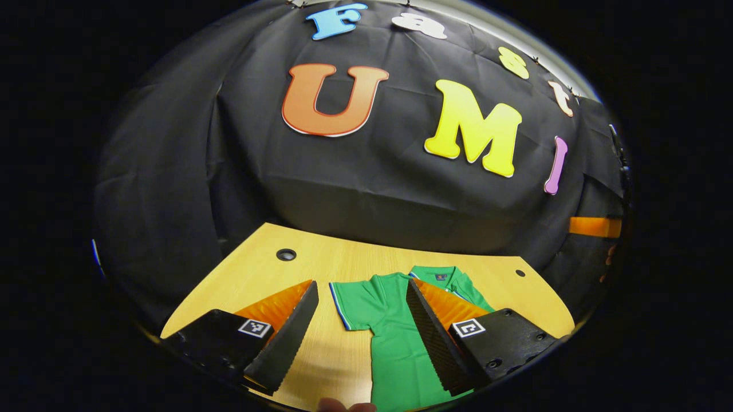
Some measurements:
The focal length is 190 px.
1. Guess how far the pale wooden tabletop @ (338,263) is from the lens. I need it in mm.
~431 mm
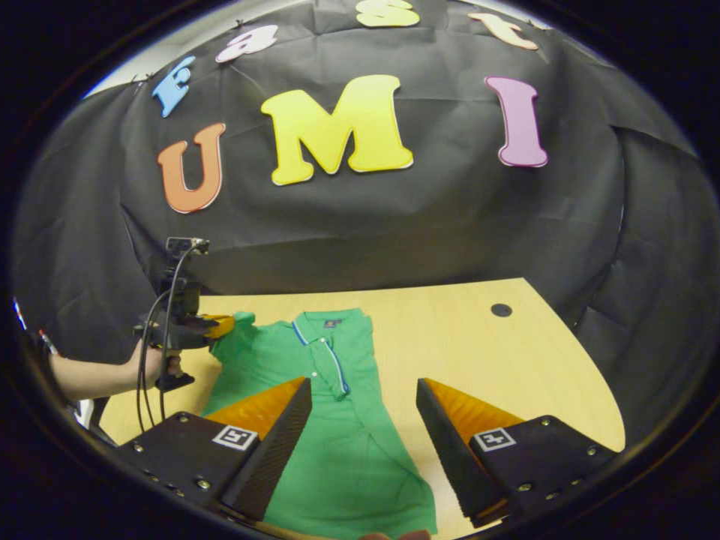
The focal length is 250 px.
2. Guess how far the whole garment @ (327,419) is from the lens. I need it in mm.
~310 mm
